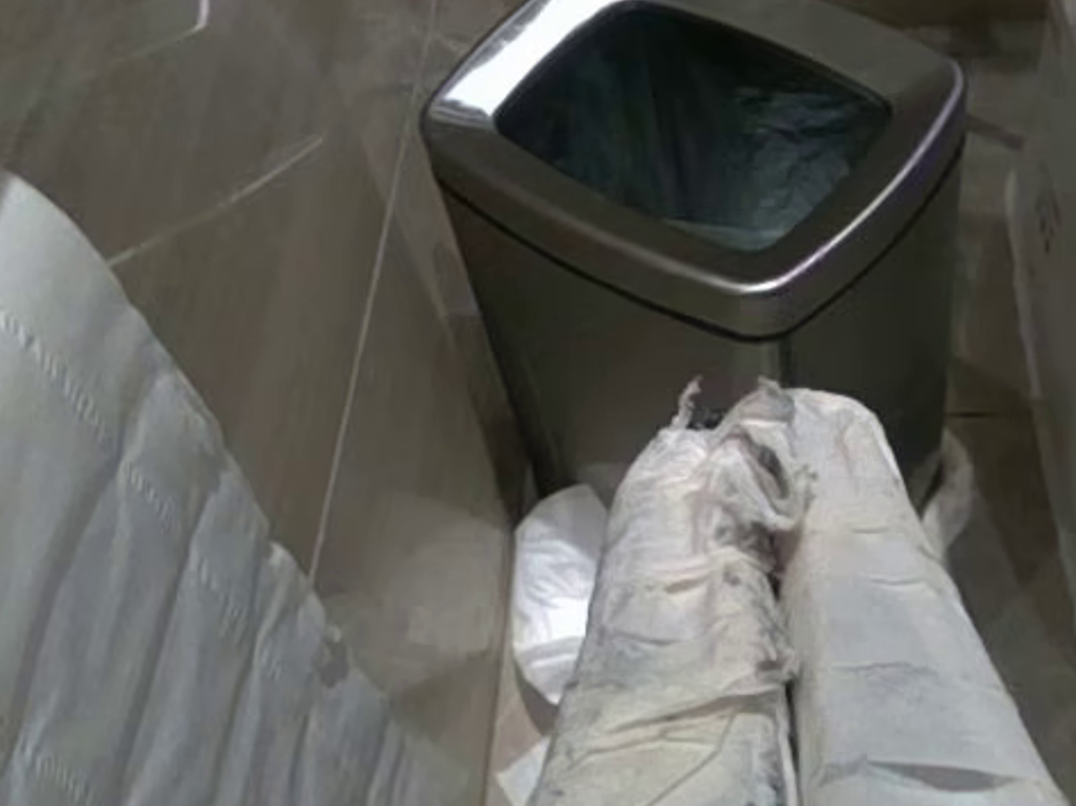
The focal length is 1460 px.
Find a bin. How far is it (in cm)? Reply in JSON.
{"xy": [688, 132], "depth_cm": 77.5}
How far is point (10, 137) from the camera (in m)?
0.37
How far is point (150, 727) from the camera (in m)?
0.25
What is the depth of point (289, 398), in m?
0.55
